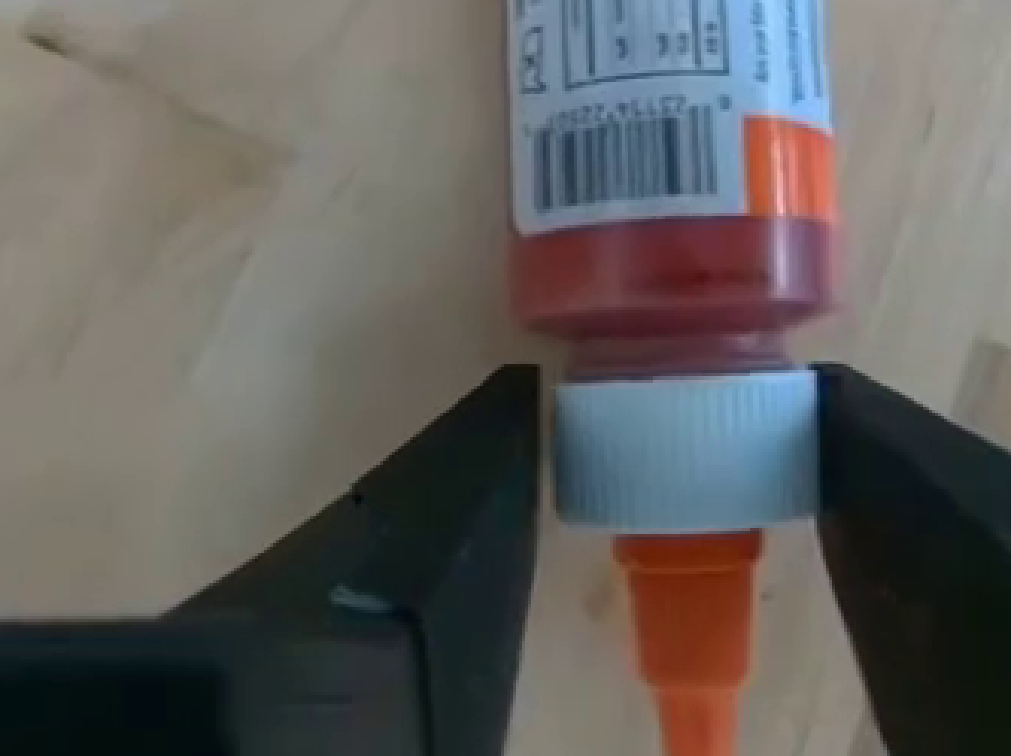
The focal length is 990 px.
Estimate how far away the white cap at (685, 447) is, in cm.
8.8
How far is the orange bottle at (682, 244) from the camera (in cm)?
9.7
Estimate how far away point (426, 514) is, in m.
0.071
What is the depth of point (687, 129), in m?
0.090
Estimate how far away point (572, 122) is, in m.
0.093
